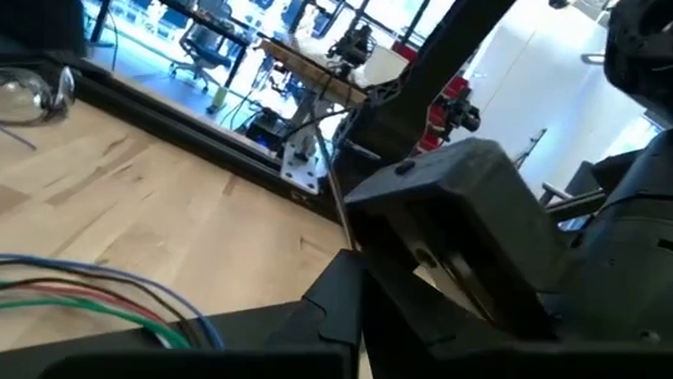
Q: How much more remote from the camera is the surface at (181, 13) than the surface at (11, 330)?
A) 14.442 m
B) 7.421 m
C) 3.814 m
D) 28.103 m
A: C)
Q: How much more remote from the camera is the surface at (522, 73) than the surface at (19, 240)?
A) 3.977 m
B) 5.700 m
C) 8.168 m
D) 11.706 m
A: A)
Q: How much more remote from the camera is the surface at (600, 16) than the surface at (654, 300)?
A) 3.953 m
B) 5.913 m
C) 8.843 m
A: A)
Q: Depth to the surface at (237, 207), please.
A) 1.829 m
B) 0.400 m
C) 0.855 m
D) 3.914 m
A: B)
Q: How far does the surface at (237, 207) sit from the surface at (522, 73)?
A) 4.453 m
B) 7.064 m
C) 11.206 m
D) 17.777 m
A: A)
